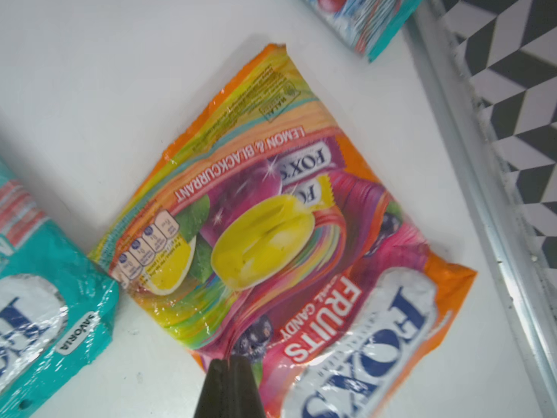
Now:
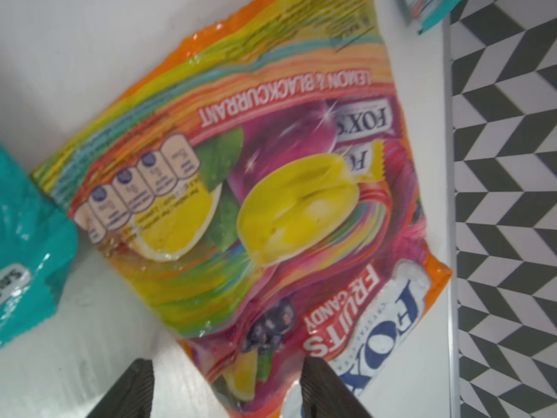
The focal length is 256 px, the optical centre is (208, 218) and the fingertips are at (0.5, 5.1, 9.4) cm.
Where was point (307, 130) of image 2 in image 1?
[256, 183]
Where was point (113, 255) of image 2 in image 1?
[136, 296]
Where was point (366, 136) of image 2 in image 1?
[309, 174]
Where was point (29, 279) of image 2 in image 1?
[98, 319]
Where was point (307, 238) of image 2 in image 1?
[276, 263]
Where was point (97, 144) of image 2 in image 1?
[119, 228]
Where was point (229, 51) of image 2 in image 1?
[195, 147]
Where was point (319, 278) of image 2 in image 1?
[290, 294]
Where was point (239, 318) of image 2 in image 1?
[224, 333]
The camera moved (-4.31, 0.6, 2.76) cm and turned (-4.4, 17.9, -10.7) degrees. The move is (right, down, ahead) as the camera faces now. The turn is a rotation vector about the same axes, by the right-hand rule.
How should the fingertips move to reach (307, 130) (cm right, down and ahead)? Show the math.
In image 1: (256, 183)
Lens distortion: small
Without the rotation = (256, 183) rotated by (4.4, -17.9, 10.7) degrees = (183, 165)
Parallax in x = 183 - 307 = -124 px
Pixels from centre = 183 - 208 = -25 px
Depth = (focal length · move right - pixels from centre · move ahead) / parallax = (256 · (-4.31) - (-25) · 2.76) / (-124) = (-1103.36 - (-69)) / (-124) = -1034.36 / (-124) = 8.3 cm
Right of the camera ≈ 3.2 cm
Down from the camera ≈ -2.7 cm
Offset = (right, down, depth) - fingertips = (3.2, -2.7, 8.3) - (0.5, 5.1, 9.4) = (2.7, -7.8, -1.1) cm
Between the fingers? no
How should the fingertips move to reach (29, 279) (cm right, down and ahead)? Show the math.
In image 1: (98, 319)
Lens distortion: small
Without the rotation = (98, 319) rotated by (4.4, -17.9, 10.7) degrees = (-31, 282)
Parallax in x = -31 - 29 = -60 px
Pixels from centre = -31 - 208 = -239 px
Depth = (focal length · move right - pixels from centre · move ahead) / parallax = (256 · (-4.31) - (-239) · 2.76) / (-60) = (-1103.36 - (-659.64)) / (-60) = -443.72 / (-60) = 7.4 cm
Right of the camera ≈ -5.2 cm
Down from the camera ≈ 1.6 cm
Offset = (right, down, depth) - fingertips = (-5.2, 1.6, 7.4) - (0.5, 5.1, 9.4) = (-5.7, -3.5, -2.0) cm
Between the fingers? no
